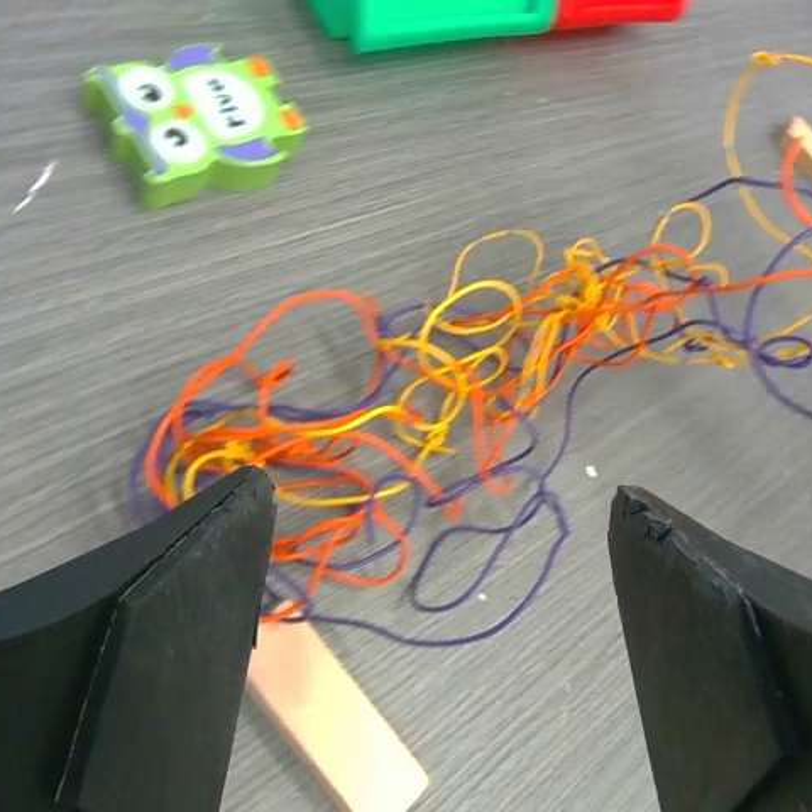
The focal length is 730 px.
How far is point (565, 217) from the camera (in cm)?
37.2
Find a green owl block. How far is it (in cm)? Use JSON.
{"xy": [208, 131], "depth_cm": 26.7}
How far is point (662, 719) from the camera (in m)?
0.112
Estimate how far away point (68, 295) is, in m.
0.242
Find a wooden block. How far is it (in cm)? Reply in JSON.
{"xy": [337, 731], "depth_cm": 22.3}
